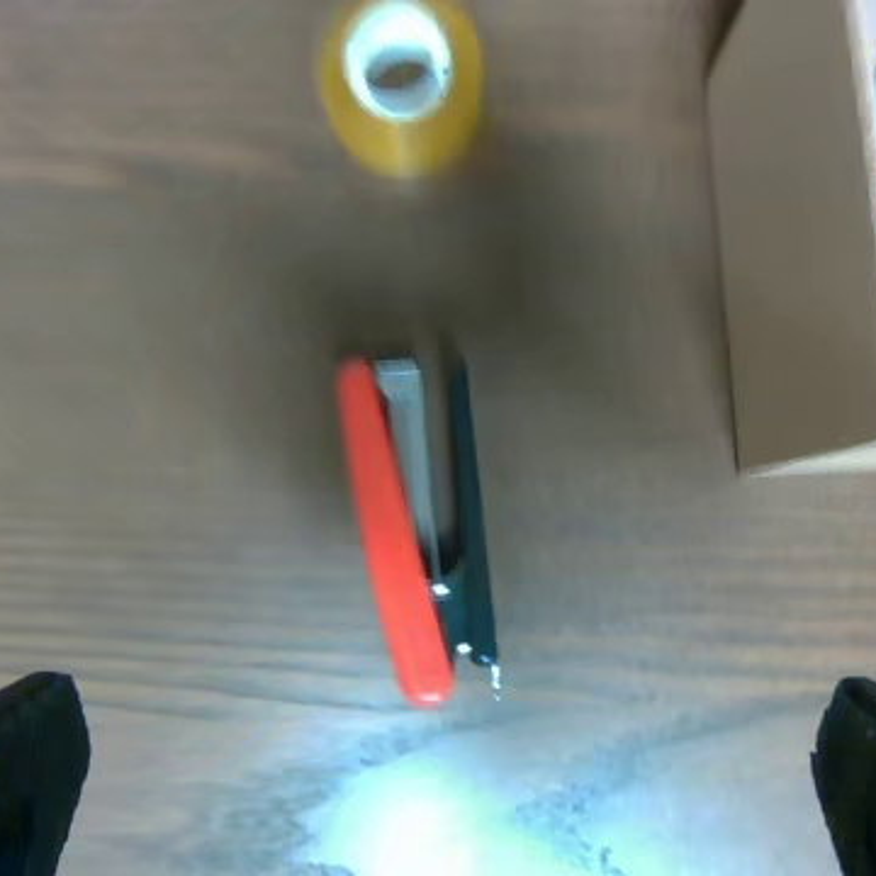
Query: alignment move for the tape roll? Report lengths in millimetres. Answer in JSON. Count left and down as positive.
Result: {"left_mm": 13, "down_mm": -75}
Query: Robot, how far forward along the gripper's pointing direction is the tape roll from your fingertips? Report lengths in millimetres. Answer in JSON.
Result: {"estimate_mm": 210}
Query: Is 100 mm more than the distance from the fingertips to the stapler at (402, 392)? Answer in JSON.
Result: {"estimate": false}
